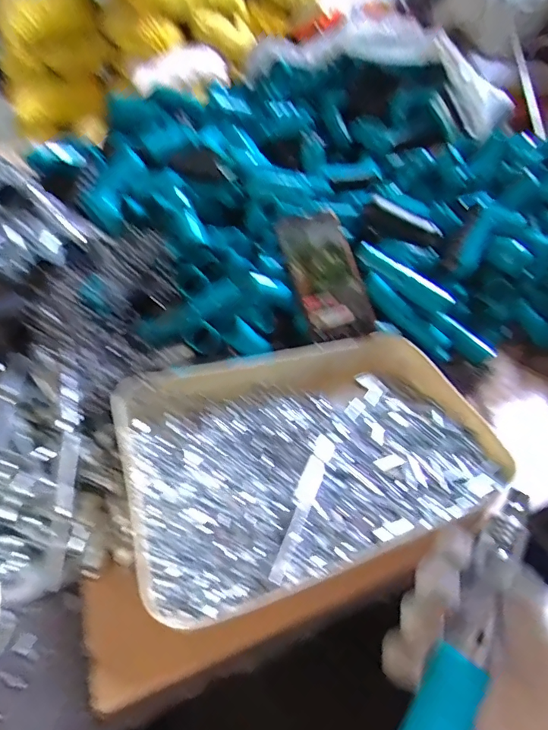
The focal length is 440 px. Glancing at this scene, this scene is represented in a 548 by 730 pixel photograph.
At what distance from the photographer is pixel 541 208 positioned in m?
0.627

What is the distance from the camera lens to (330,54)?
0.797 m

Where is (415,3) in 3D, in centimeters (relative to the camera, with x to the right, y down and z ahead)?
(66.2, -169.1, 207.9)

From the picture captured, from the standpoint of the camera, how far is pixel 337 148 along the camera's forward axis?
2.622ft

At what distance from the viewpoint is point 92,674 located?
1.014 ft

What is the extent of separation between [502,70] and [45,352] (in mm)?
2766

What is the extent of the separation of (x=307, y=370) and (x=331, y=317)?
0.067 m

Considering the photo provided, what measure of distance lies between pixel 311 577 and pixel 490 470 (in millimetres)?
195

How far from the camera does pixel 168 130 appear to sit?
2.431 ft

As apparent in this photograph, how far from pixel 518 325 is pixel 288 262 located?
324 mm

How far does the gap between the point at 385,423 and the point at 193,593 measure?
25.9 cm

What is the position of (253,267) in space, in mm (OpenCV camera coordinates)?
(-23, -111, 506)

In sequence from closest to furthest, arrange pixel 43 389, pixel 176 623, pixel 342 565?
pixel 176 623, pixel 342 565, pixel 43 389

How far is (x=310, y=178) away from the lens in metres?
0.681

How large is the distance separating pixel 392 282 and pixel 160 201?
1.063ft

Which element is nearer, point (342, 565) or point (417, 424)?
point (342, 565)

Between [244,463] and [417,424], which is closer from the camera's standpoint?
[244,463]

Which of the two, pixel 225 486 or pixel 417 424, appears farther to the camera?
pixel 417 424

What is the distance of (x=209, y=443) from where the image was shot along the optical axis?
16.79 inches

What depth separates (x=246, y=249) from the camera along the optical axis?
1.694 feet

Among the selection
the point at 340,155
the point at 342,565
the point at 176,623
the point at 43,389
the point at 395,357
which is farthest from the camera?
the point at 340,155

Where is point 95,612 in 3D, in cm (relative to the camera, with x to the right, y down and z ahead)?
(-13.6, 18.9, 33.9)

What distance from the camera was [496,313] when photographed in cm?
59.4
